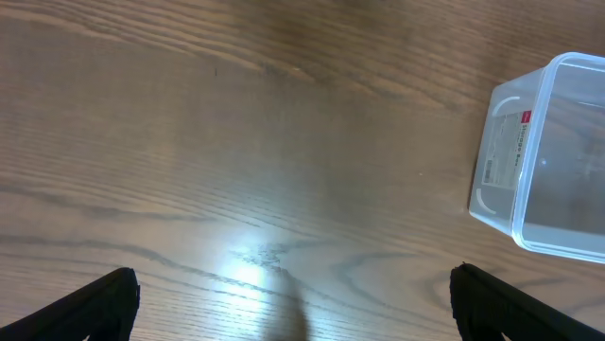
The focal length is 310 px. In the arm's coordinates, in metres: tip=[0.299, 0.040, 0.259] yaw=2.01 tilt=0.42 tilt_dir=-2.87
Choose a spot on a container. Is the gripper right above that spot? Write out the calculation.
Container: pixel (539, 183)
Spot straight below the gripper: (287, 189)
Offset right in the image: about 0.317 m
Offset up in the image: about 0.009 m
Image right, in the arm's axes = (cos(yaw), sin(yaw)) = (cos(2.01), sin(2.01)) = (-0.425, 0.905)
Image up, in the arm's axes = (-sin(yaw), cos(yaw)) = (-0.905, -0.425)
Move = offset right * image right + offset up * image up = 0.317 * (-0.425, 0.905) + 0.009 * (-0.905, -0.425) = (-0.143, 0.283) m
New position = tip + move = (0.299, 0.040) + (-0.143, 0.283) = (0.156, 0.323) m
Length of the move = sqrt((-0.143)^2 + 0.283^2) = 0.317 m
Lined up (within 0.02 m)? 0.317 >= 0.02, so no
